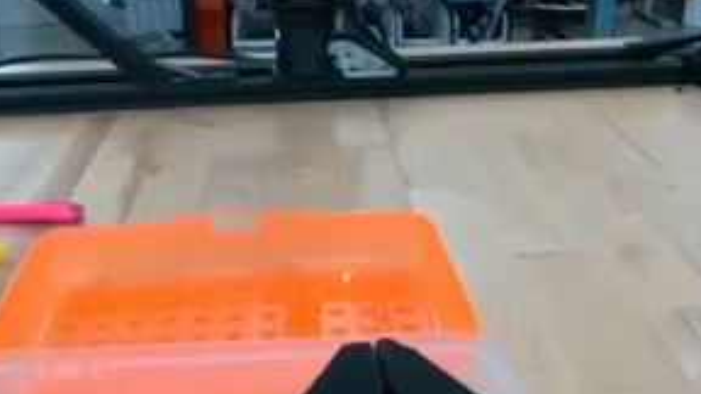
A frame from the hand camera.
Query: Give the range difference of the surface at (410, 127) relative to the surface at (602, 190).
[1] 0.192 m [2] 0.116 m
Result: [2]
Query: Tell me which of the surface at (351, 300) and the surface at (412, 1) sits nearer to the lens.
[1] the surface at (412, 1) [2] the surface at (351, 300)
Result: [2]
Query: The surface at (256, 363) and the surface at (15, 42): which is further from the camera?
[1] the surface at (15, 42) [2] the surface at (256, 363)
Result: [1]
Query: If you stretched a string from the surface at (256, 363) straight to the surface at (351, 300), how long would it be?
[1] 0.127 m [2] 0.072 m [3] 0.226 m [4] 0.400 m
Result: [2]
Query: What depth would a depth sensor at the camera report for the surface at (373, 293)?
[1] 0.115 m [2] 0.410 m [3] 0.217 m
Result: [2]
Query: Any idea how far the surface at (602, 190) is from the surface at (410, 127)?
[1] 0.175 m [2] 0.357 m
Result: [1]
